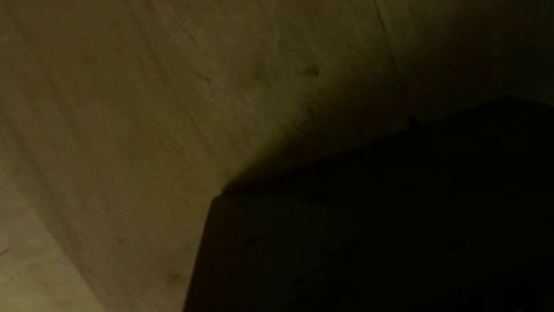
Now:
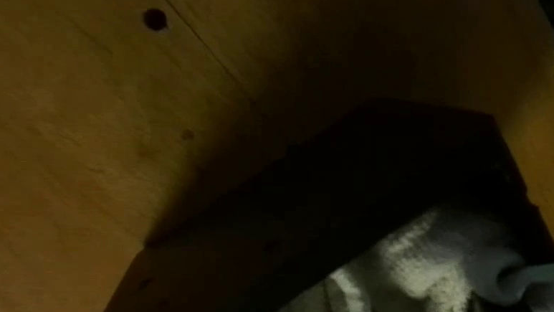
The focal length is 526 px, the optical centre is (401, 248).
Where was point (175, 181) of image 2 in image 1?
[281, 115]
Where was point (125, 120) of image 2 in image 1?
[254, 31]
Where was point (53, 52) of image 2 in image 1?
out of view
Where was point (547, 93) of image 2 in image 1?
out of view
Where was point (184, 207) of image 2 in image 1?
[279, 147]
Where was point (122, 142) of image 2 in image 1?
[241, 54]
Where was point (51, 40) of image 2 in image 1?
out of view
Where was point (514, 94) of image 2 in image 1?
out of view
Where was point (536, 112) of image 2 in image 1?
out of view
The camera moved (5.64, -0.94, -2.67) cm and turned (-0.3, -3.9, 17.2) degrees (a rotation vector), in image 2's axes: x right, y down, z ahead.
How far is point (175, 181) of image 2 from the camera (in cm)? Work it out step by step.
In image 1: (281, 115)
Lens distortion: small
Without the rotation = (281, 115) rotated by (0.3, 3.9, -17.2) degrees = (284, 150)
Disparity in x = 284 - 175 = 109 px
Pixels from centre = 284 - 401 = -117 px
Depth = (focal length · move right - pixels from centre · move ahead) / disparity = (526 · 5.64 - (-117) · (-2.67)) / 109 = (2966.64 - 312.39) / 109 = 2654.25 / 109 = 24.4 cm
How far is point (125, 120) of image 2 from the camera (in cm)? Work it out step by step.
In image 1: (254, 31)
Lens distortion: small
Without the rotation = (254, 31) rotated by (0.3, 3.9, -17.2) degrees = (235, 79)
Disparity in x = 235 - 125 = 110 px
Pixels from centre = 235 - 401 = -166 px
Depth = (focal length · move right - pixels from centre · move ahead) / disparity = (526 · 5.64 - (-166) · (-2.67)) / 110 = (2966.64 - 443.22) / 110 = 2523.42 / 110 = 22.9 cm
